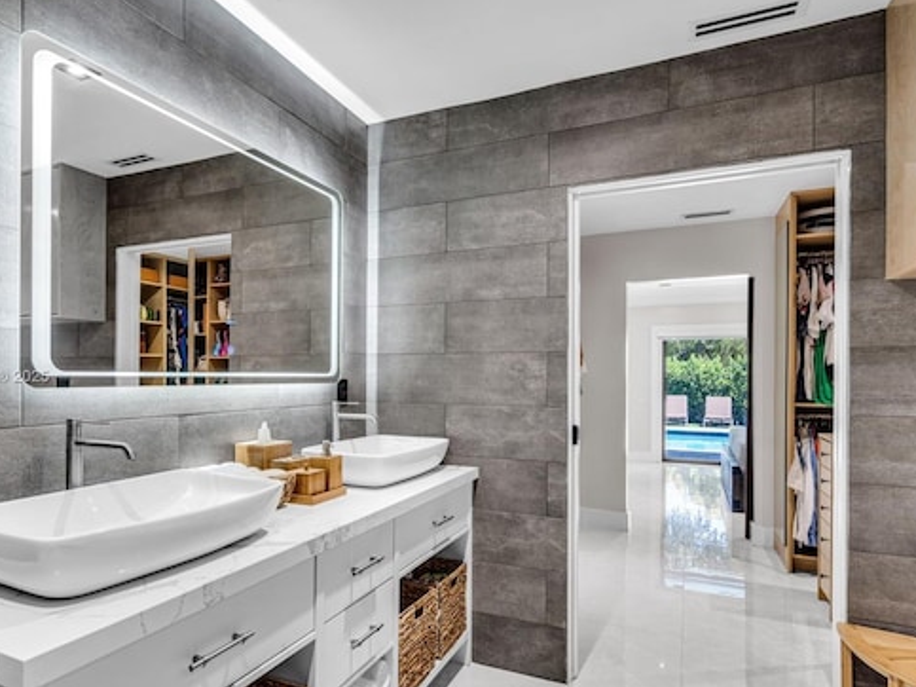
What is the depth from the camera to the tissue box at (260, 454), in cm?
203.1
